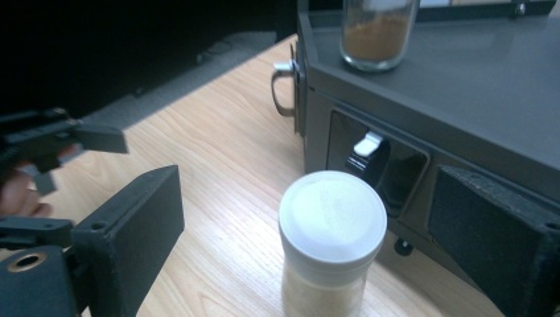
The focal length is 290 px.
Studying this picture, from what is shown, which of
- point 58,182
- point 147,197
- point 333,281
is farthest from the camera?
point 58,182

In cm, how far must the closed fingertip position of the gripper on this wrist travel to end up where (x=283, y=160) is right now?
30.2

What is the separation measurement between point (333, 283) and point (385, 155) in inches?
4.42

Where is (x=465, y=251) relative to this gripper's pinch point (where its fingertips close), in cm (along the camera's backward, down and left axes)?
(3.1, 2.0, -4.4)

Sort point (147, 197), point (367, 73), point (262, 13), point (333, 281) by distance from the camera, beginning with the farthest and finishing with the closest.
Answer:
point (262, 13), point (367, 73), point (333, 281), point (147, 197)

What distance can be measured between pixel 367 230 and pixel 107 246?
0.144m

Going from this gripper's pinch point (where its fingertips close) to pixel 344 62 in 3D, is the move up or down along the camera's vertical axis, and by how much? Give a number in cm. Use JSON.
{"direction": "up", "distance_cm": 10.3}

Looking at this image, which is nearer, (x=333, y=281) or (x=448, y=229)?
(x=448, y=229)

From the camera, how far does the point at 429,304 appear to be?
0.270 metres

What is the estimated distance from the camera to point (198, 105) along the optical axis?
0.528m

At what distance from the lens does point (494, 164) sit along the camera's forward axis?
19.3 cm

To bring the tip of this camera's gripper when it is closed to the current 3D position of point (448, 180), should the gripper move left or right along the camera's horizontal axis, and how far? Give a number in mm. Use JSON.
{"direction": "right", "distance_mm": 43}

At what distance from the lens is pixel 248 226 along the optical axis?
341 millimetres

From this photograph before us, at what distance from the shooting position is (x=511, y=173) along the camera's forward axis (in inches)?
7.47

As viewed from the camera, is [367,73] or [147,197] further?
[367,73]

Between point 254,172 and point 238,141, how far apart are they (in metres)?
0.071

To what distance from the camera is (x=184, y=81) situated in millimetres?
1700

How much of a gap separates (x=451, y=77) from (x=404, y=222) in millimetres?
149

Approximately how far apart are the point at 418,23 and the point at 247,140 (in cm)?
28.1

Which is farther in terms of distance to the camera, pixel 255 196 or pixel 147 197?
pixel 255 196

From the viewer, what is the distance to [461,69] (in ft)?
0.948

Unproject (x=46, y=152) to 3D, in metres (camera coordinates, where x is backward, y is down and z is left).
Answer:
(-0.302, -0.006, 0.247)

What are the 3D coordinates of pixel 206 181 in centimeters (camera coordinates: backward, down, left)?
(-39.6, 3.2, 10.0)

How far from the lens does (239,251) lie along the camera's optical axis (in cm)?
31.9

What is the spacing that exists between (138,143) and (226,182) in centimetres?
18.3

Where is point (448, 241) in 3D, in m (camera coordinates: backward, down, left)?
(-0.089, 0.026, -0.052)

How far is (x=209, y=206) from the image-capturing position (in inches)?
14.40
